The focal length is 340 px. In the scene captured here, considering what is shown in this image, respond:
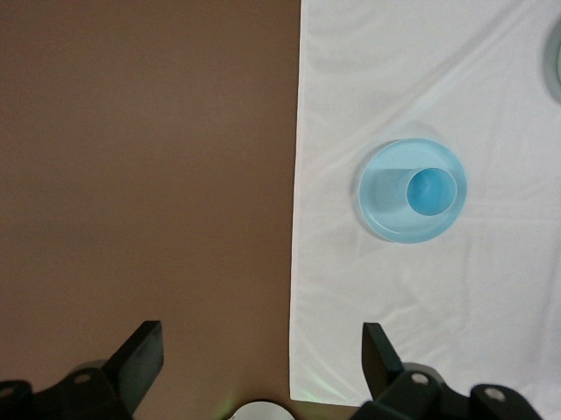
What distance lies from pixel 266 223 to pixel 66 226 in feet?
1.269

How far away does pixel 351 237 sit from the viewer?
62.4 centimetres

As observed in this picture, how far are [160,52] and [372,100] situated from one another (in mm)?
368

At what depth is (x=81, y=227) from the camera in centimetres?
64.8

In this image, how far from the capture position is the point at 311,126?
58.5cm

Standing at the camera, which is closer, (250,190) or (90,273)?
(250,190)

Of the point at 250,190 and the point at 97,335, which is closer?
the point at 250,190

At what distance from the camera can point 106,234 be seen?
2.126 ft

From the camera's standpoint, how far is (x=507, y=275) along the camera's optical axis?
624 mm

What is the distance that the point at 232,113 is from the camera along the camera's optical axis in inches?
23.18

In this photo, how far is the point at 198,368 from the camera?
703 mm

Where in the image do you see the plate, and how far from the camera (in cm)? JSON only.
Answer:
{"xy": [384, 210], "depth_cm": 60.4}

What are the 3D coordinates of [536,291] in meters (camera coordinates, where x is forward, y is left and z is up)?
(0.628, -0.473, -0.146)

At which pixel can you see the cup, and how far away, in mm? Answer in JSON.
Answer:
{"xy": [431, 191], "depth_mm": 572}

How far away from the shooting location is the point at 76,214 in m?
0.643

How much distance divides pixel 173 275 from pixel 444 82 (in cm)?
59.6

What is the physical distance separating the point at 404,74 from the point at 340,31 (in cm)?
12.7

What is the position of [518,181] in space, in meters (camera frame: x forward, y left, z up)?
(0.588, -0.411, 0.056)

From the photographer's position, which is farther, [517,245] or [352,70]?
[517,245]
